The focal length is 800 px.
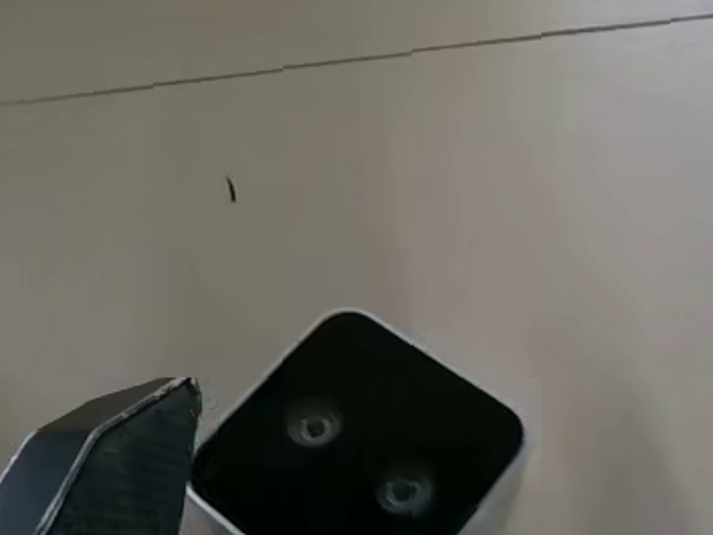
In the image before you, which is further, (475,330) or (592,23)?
(592,23)

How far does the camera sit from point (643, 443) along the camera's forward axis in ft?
0.461

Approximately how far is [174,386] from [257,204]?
3.72 inches

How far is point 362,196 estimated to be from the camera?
187mm

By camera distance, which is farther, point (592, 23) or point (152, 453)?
point (592, 23)

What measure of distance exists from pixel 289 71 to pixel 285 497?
0.129 meters

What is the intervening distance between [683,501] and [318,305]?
8.0cm

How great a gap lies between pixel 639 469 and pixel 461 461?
1.46 inches

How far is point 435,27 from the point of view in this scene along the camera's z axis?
0.225 meters

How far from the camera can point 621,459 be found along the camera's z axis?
139 mm

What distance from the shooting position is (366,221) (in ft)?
0.596

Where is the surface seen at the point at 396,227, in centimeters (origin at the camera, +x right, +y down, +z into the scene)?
(0.9, -0.9, 18.0)

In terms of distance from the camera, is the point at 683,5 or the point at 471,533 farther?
the point at 683,5

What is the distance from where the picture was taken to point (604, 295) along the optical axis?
163 millimetres

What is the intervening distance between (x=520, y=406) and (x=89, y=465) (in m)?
0.094

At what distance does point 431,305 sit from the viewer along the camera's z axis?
0.540 ft

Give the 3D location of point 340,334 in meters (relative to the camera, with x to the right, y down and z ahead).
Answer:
(-0.003, 0.012, 0.141)

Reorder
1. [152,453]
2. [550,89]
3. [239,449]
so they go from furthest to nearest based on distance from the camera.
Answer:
[550,89]
[239,449]
[152,453]

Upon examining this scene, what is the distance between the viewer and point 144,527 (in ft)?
0.267

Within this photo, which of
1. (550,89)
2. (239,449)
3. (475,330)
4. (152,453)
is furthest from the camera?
(550,89)

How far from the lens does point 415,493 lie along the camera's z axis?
120mm

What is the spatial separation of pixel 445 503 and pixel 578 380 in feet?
0.147

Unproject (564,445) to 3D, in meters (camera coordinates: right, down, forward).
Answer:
(0.038, 0.032, 0.142)
